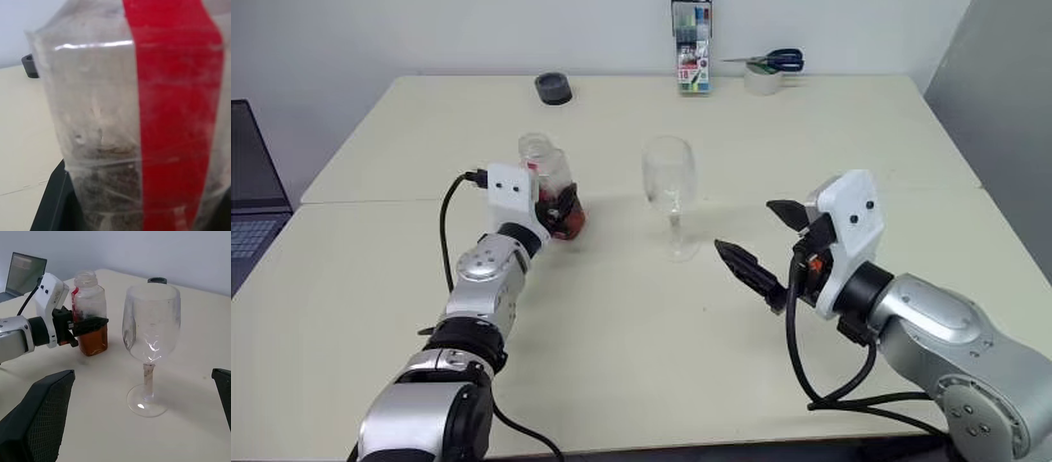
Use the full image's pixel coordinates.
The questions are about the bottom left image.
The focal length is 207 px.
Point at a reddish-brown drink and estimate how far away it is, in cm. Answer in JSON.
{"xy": [95, 340], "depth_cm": 40.4}
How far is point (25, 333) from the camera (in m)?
0.320
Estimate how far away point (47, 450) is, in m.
0.069
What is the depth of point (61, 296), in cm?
32.6
